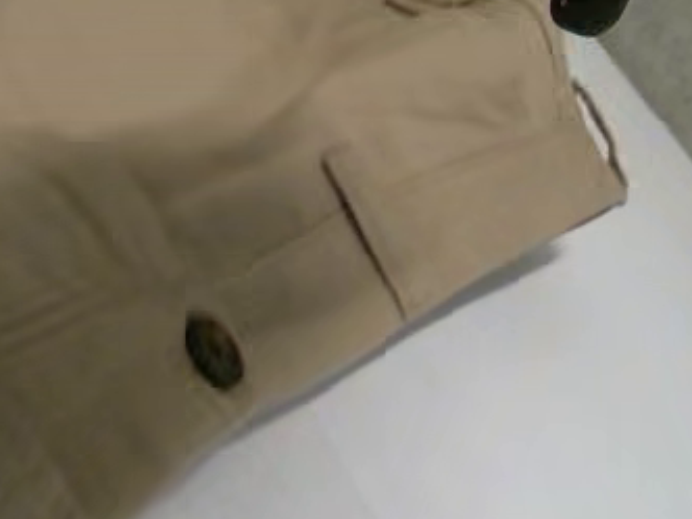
Question: Do you have the waistband in sight?
Answer: yes

Question: Between the spot at pixel (249,432) and the spot at pixel (601,511), what's closest to the camera?
Answer: spot at pixel (249,432)

